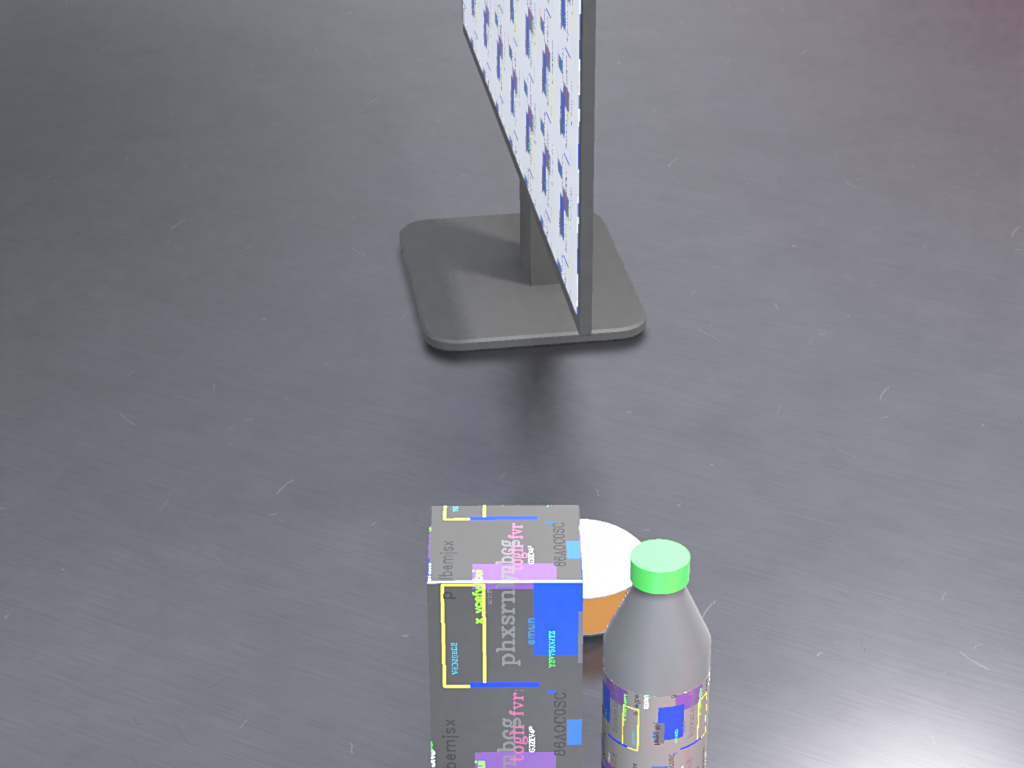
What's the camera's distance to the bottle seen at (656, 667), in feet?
3.7 feet

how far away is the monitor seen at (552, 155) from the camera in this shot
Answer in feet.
5.0 feet

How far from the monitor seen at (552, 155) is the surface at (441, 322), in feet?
0.7 feet

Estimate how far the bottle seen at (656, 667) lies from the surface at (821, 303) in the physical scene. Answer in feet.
2.2 feet

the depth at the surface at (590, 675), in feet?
4.3 feet

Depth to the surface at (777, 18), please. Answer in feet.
7.6 feet

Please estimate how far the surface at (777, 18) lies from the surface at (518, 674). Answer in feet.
4.5 feet

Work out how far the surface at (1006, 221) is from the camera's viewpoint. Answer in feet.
6.2 feet

